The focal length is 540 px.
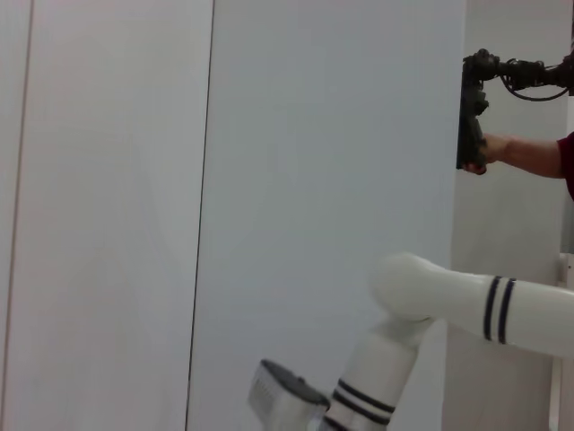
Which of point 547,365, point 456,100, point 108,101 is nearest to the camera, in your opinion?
point 108,101

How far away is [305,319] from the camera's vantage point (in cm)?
84.2

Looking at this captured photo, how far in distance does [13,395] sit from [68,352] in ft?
0.259

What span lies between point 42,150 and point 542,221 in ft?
5.367

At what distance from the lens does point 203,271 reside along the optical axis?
87.9cm

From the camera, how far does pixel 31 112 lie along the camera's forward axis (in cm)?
51.4

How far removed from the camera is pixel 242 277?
866 millimetres

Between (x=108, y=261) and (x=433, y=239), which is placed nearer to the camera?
(x=108, y=261)

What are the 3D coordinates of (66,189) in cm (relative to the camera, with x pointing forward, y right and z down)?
(56.7, -22.1, -2.9)

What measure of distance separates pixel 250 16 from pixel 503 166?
1.215 meters

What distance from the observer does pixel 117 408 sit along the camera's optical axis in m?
0.683

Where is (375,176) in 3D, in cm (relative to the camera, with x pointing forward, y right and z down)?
(82.2, 14.2, -6.2)

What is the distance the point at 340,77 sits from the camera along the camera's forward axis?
0.836 m

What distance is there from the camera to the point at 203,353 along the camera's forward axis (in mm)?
876

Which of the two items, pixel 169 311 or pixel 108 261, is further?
pixel 169 311

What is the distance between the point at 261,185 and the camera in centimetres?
86.1

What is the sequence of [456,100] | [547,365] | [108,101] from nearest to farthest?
[108,101]
[456,100]
[547,365]

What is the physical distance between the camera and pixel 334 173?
0.836m

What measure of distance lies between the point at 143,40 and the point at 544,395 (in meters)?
1.661

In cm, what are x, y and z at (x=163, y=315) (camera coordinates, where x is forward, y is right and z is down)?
(78.2, -16.7, 14.0)

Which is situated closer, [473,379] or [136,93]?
[136,93]

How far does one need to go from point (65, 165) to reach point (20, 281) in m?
0.125

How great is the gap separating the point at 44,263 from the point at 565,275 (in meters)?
1.624
